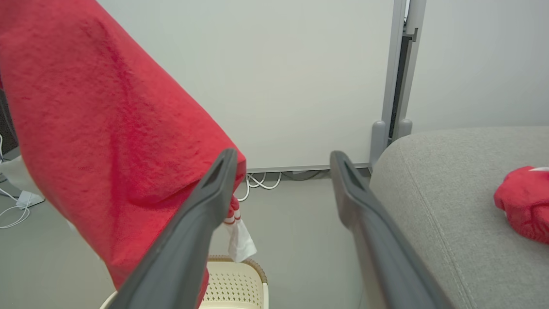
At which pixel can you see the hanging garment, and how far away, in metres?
[98, 117], 0.139 metres

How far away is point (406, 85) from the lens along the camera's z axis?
2.107 feet

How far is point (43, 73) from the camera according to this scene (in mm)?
121

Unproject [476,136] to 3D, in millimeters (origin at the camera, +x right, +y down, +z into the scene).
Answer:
(360, -31, 393)

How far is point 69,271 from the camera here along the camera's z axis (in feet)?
2.300

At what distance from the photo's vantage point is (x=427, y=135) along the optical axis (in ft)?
1.439

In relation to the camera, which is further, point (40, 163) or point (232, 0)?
point (232, 0)

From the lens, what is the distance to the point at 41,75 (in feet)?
0.397

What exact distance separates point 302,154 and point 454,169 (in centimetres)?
50.7

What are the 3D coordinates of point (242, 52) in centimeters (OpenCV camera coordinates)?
(-8.7, -28.0, 63.9)

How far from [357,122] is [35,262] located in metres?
1.104

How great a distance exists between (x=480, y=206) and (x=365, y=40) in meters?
0.479

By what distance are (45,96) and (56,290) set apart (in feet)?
2.696

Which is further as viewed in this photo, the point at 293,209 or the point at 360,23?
the point at 293,209

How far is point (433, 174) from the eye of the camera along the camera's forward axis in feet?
1.131

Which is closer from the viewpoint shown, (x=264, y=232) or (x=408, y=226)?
(x=408, y=226)

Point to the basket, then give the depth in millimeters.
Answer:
(238, 282), 523 millimeters

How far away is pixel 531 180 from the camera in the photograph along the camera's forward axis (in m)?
0.224

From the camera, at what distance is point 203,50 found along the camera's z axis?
647 mm
